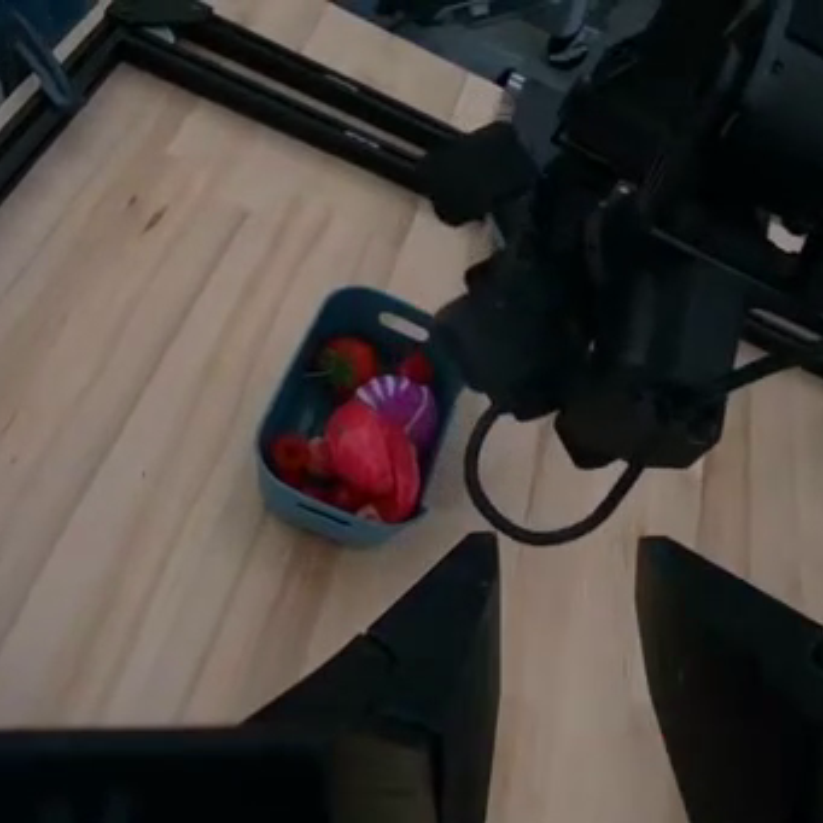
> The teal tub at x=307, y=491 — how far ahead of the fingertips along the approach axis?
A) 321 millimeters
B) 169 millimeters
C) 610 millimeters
A
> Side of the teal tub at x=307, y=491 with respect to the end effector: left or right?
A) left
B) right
A
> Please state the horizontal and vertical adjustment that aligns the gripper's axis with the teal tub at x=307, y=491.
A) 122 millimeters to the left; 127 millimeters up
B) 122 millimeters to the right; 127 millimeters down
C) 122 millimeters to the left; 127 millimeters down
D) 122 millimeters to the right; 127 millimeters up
C
